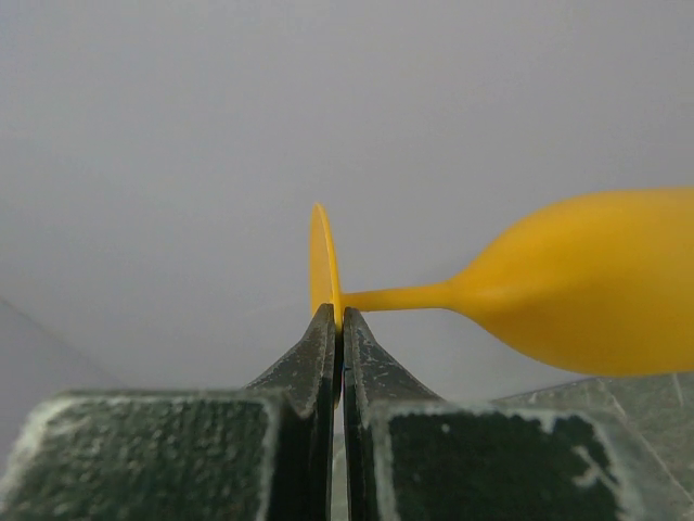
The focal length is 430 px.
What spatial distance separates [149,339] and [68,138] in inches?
9.86

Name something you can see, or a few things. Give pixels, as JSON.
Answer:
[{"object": "orange wine glass", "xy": [591, 284]}]

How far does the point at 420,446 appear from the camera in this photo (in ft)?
0.101

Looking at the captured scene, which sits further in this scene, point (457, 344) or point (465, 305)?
point (457, 344)

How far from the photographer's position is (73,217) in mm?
386

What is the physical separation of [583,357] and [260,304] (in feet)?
1.190

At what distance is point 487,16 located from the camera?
294 millimetres

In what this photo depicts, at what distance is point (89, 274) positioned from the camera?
42.9 centimetres

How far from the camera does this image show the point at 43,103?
1.049 ft

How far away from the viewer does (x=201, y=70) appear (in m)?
0.310

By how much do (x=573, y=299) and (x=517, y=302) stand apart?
18 mm

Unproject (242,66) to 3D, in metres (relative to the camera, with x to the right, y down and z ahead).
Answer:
(-0.076, -0.144, 0.309)

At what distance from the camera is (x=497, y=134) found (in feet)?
1.143

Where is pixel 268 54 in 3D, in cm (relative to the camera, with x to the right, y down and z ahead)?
(-5.6, -15.1, 30.5)

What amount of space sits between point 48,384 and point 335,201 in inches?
14.36

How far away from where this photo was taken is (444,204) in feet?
1.291

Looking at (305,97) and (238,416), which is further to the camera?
(305,97)

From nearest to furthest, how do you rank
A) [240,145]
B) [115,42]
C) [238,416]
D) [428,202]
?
[238,416]
[115,42]
[240,145]
[428,202]
